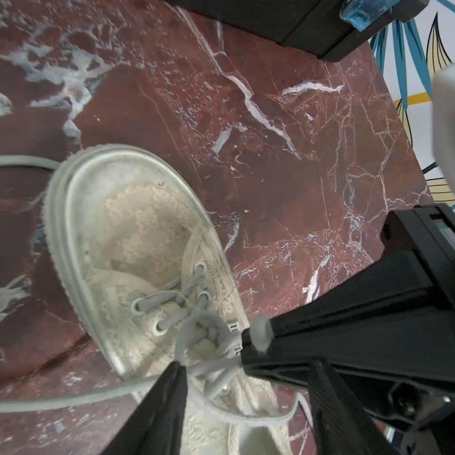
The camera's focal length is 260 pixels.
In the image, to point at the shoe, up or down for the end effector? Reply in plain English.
Direction: up.
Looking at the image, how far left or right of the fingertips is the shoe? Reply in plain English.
Maybe 3 inches left.
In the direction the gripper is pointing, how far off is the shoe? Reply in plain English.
Roughly 2 inches ahead of the tips.
